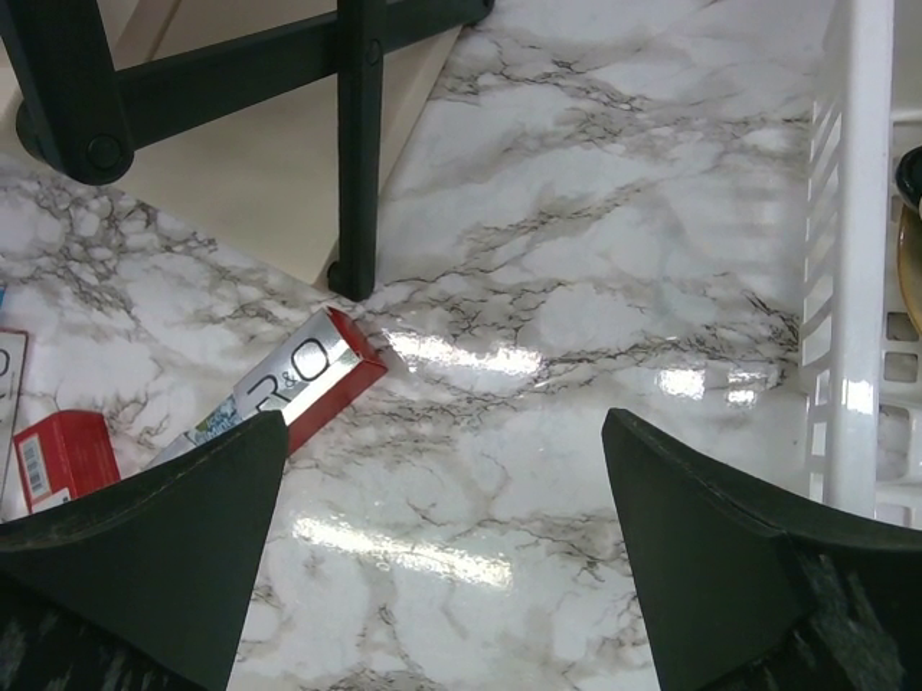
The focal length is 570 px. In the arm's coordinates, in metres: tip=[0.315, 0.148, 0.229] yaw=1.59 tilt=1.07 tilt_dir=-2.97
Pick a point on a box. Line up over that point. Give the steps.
Box: at (65, 457)
Where the gripper would land: (549, 436)
Offset right in the picture ≈ -0.342 m
Offset up in the picture ≈ -0.009 m
Picture right, in the arm's axes = (cos(yaw), sin(yaw)) = (cos(1.59), sin(1.59)) = (-0.019, 1.000)
Picture up, in the arm's axes = (-sin(yaw), cos(yaw)) = (-1.000, -0.019)
Move = offset right × picture right + offset up × picture up = -0.342 × (-0.019, 1.000) + (-0.009) × (-1.000, -0.019) = (0.015, -0.342) m
Goal = tip + move = (0.315, 0.148) + (0.015, -0.342) = (0.330, -0.194) m
Distance to move = √(0.015² + (-0.342)²) = 0.342 m
Lined up already (within 0.02 m)? 0.342 ≥ 0.02, so no
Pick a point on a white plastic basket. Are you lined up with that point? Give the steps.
White plastic basket: at (856, 331)
Where the gripper would land: (549, 436)
Offset right in the picture ≈ 0.116 m
Offset up in the picture ≈ 0.027 m
Picture right, in the arm's axes = (cos(yaw), sin(yaw)) = (cos(1.59), sin(1.59)) = (-0.019, 1.000)
Picture up, in the arm's axes = (-sin(yaw), cos(yaw)) = (-1.000, -0.019)
Move = offset right × picture right + offset up × picture up = 0.116 × (-0.019, 1.000) + 0.027 × (-1.000, -0.019) = (-0.029, 0.115) m
Goal = tip + move = (0.315, 0.148) + (-0.029, 0.115) = (0.286, 0.263) m
Distance to move = √((-0.029)² + 0.115²) = 0.119 m
Lined up (within 0.02 m)? 0.119 ≥ 0.02, so no
